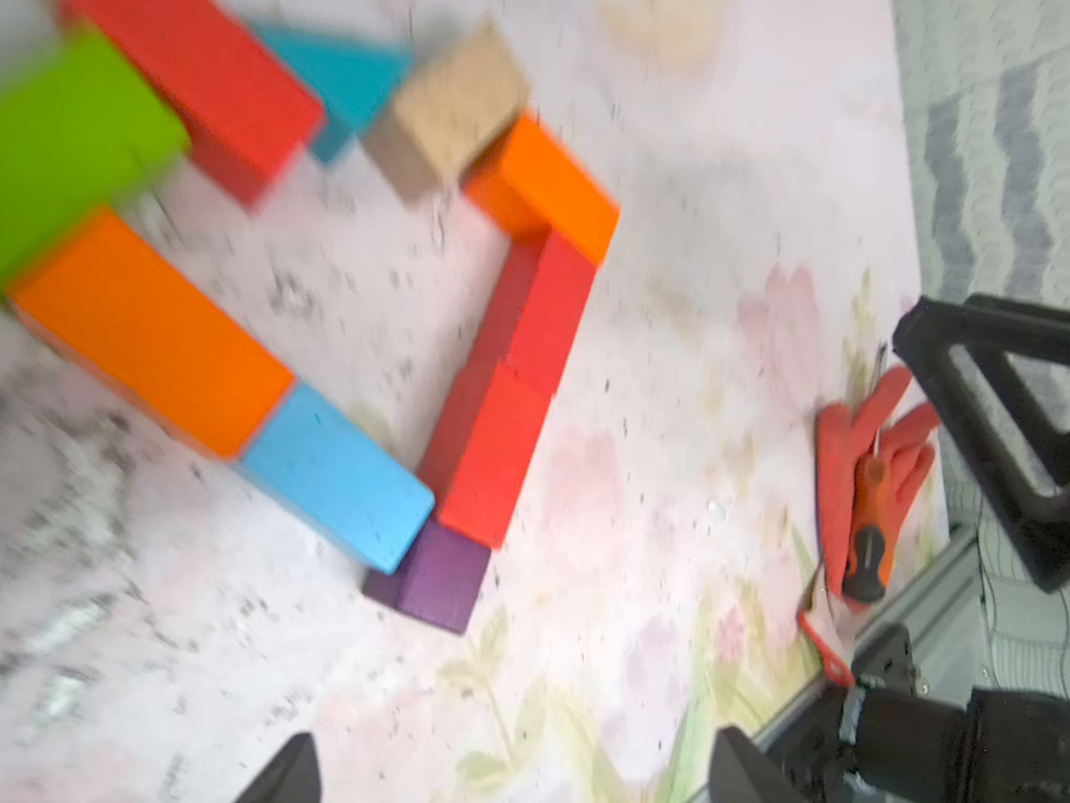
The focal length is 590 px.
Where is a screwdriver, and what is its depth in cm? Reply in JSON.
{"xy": [870, 539], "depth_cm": 40.7}
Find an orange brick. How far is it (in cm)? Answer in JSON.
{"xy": [154, 330], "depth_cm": 15.2}
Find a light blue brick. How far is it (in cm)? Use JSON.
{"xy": [338, 483], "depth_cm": 18.1}
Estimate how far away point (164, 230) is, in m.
0.180
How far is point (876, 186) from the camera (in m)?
0.494
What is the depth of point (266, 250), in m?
0.198
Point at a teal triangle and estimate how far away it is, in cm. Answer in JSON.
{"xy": [342, 81], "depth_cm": 18.4}
